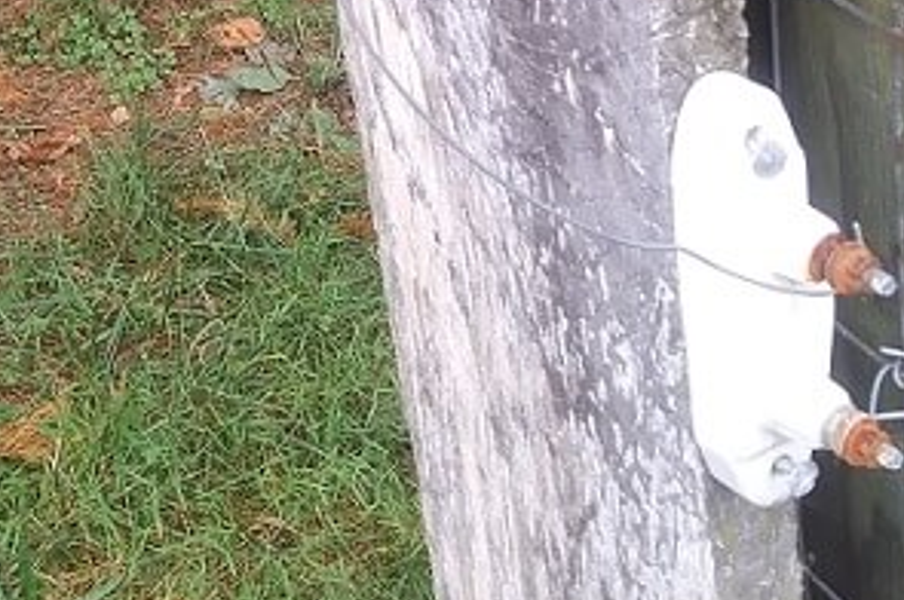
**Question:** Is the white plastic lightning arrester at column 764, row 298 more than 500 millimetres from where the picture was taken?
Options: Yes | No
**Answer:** Yes

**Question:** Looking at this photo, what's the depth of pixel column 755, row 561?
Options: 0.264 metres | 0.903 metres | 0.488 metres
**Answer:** 0.903 metres

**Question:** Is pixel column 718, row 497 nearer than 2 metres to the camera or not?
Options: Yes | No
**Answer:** Yes

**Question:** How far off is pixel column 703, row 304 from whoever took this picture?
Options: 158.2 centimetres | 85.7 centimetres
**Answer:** 85.7 centimetres

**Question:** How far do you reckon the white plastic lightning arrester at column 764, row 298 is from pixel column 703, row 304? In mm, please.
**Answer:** 18 millimetres

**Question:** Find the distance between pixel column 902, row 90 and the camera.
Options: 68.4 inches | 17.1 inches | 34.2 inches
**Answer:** 34.2 inches

